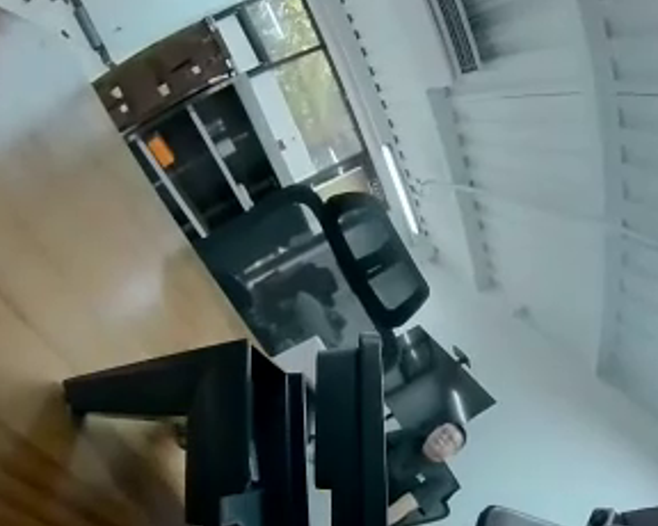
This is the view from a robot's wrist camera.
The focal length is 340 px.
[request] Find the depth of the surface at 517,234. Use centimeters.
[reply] approx. 295.4 centimeters
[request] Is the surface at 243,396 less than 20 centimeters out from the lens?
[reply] yep
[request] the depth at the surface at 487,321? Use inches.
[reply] approx. 128.1 inches
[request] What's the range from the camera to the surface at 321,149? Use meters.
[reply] approx. 4.596 meters
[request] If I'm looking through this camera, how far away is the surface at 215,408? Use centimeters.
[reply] approx. 10.4 centimeters
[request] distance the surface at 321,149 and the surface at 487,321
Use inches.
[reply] approx. 117.3 inches
